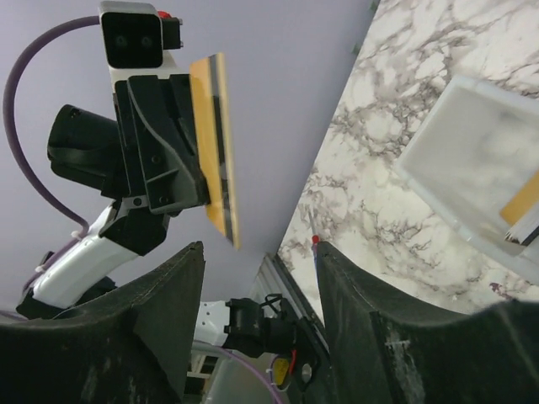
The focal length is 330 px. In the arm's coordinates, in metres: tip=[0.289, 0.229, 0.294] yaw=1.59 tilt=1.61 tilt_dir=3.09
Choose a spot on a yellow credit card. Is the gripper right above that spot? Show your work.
Yellow credit card: at (206, 71)
Where the gripper would land: right of the image
Error right in the image ≈ 0.039 m, ignoring height (the point only appears left of the landing spot because of the viewpoint)
Error up in the image ≈ 0.055 m
Image right, in the arm's axes = (cos(yaw), sin(yaw)) = (cos(1.59), sin(1.59)) = (-0.019, 1.000)
Image up, in the arm's axes = (-sin(yaw), cos(yaw)) = (-1.000, -0.019)
Move = error right × image right + error up × image up = 0.039 × (-0.019, 1.000) + 0.055 × (-1.000, -0.019) = (-0.056, 0.038) m
Goal = tip + move = (0.289, 0.229) + (-0.056, 0.038) = (0.233, 0.267) m
Length of the move = √((-0.056)² + 0.038²) = 0.068 m
Lined up (within 0.02 m)? 0.068 ≥ 0.02, so no
